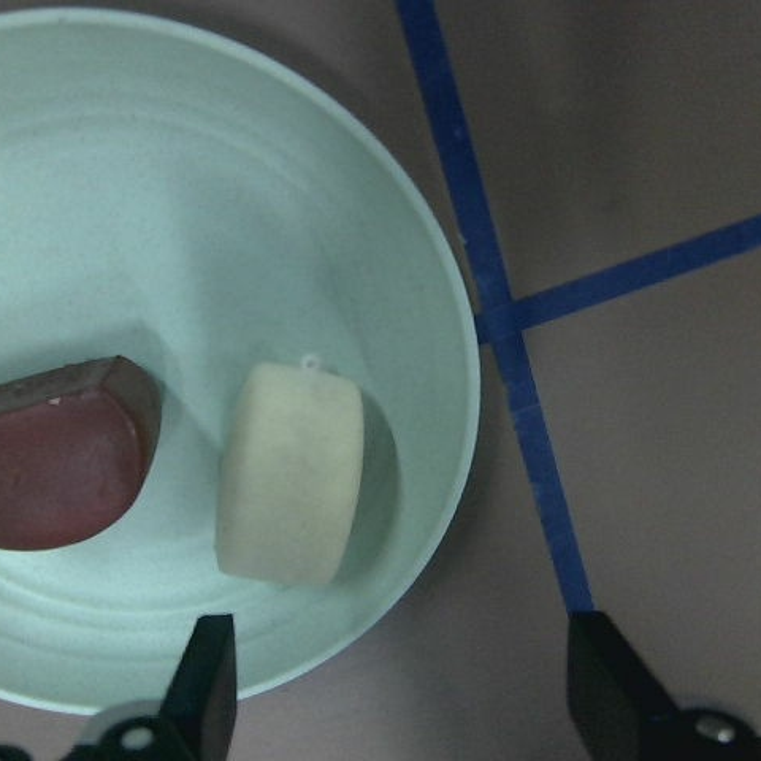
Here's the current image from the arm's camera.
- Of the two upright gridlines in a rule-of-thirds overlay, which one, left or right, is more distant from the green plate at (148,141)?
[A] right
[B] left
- A
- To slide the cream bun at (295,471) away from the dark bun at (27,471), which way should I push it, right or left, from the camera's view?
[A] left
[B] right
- B
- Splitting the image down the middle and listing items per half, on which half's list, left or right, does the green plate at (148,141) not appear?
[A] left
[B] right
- B
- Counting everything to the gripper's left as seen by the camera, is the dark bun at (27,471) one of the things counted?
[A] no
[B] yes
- B
